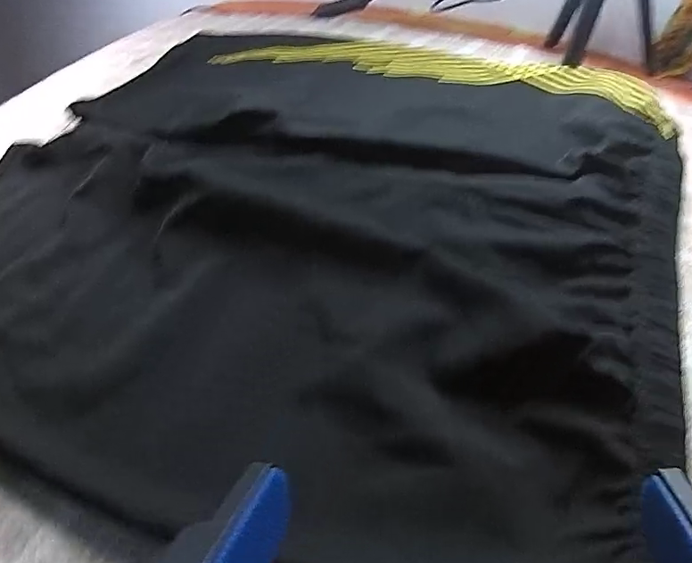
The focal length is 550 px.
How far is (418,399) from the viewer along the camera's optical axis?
19.9 cm

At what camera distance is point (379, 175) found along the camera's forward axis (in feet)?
1.01

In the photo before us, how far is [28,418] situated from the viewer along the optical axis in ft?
0.69

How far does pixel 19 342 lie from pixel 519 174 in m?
0.29

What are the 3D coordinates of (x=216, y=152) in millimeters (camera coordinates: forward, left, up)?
(335, 83, 81)

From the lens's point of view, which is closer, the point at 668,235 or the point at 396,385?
the point at 396,385

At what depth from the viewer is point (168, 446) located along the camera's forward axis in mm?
196

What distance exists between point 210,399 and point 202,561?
13.6cm

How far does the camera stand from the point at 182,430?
20.1 cm

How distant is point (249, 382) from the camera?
214mm

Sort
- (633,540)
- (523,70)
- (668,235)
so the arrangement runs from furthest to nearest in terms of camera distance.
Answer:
(523,70) → (668,235) → (633,540)

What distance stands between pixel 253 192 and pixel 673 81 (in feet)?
1.41

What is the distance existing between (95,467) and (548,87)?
39.3 centimetres

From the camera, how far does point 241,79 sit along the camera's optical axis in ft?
1.40

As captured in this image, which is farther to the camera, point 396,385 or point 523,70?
point 523,70

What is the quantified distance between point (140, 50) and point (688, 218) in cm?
54.8

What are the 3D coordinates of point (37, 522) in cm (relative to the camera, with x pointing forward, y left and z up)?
(18.1, 12.8, -9.1)

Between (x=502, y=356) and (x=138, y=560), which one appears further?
(x=502, y=356)

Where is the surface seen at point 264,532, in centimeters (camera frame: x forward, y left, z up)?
(9.7, 1.7, -4.7)

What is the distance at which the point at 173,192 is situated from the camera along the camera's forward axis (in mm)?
295

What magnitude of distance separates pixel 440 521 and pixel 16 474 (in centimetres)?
17.7

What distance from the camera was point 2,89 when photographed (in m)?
1.49

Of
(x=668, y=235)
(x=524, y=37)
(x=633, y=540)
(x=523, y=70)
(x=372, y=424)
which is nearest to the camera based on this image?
(x=633, y=540)
